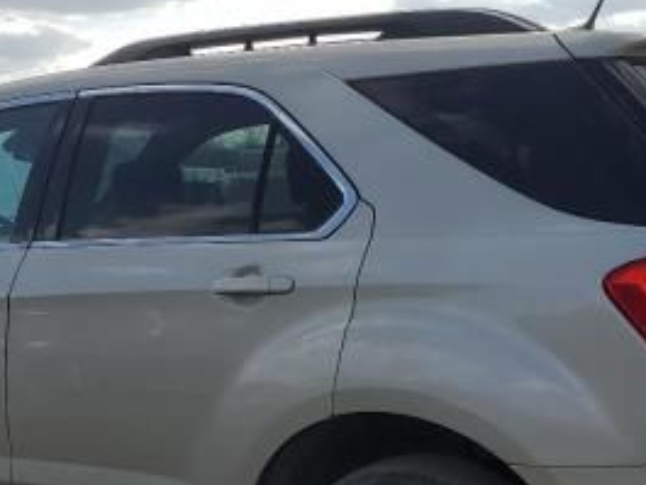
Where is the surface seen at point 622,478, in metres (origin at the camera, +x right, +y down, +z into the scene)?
(0.67, 0.53, 2.86)

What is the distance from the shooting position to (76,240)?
3901 millimetres

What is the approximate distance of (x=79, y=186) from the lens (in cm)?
399

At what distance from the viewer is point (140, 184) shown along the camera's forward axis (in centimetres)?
386

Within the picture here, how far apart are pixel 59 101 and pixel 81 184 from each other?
337 millimetres

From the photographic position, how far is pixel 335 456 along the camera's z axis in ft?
11.3

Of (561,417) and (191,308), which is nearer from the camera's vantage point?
(561,417)

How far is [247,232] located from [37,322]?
0.78 m

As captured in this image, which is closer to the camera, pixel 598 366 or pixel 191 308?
pixel 598 366

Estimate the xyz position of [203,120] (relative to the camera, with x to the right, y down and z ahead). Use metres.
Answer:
(-0.35, -0.35, 3.78)

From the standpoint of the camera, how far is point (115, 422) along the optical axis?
3.69 meters

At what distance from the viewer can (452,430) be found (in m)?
3.07

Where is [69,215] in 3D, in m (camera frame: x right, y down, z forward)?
(-0.78, -0.08, 3.96)

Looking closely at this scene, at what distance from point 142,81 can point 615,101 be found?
1501 mm

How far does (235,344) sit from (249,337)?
5cm

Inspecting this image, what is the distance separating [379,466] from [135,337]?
842 millimetres

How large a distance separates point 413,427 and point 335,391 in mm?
220

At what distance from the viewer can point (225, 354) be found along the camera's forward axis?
345 centimetres

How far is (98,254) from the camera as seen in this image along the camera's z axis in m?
3.80

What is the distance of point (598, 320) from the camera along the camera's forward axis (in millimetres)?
2900
